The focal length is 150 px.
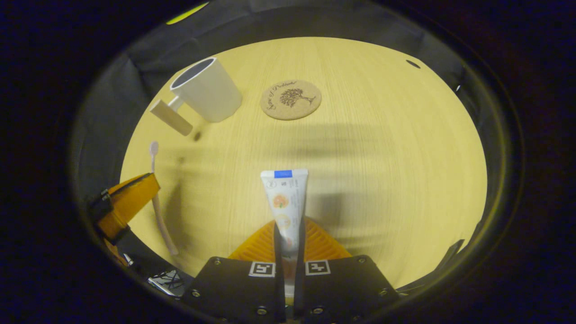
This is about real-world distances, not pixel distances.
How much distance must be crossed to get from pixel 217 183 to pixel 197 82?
15.3cm

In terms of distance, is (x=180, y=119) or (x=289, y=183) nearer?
(x=289, y=183)

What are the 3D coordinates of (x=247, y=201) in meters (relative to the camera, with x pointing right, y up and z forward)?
(-0.049, -0.049, 0.165)

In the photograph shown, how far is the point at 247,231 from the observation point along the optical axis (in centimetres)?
15.3

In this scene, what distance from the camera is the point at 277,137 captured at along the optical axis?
184 mm

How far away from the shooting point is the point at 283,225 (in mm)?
127

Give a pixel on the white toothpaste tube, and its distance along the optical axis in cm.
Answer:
(285, 200), 13.0 cm

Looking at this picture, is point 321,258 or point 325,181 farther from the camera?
point 325,181

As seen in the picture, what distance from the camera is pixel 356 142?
16.5cm

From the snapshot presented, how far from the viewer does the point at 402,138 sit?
0.509 feet

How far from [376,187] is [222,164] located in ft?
0.65

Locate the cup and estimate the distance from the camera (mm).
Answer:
(209, 92), 149 mm

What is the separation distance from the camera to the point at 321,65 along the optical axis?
0.760 feet

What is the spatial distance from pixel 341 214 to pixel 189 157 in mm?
245

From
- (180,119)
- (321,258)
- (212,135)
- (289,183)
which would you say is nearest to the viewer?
(321,258)

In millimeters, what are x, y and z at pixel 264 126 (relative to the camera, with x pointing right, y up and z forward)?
(-32, 62, 193)

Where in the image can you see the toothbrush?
(157, 202)

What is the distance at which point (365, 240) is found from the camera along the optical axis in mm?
128

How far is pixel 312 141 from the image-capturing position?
0.573ft

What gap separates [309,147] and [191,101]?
177 mm
